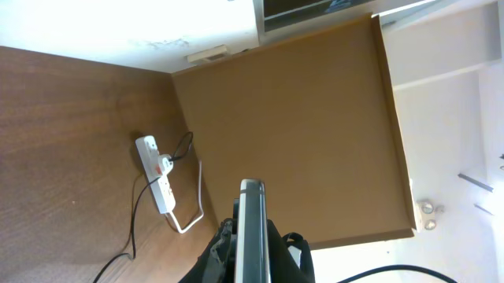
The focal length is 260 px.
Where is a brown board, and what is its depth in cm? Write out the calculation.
Pixel: (291, 126)
Edges: (274, 44), (319, 248)
Size in pixels = √((319 − 274)² + (248 − 44)²) = 209 px
Actual size ≈ 82.7 cm
Depth = focal length × actual size ÷ size in pixels = 260 × 82.7 ÷ 209 = 102.9 cm
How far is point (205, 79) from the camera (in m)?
0.984
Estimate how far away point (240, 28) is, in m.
0.604
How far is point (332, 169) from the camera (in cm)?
98.9
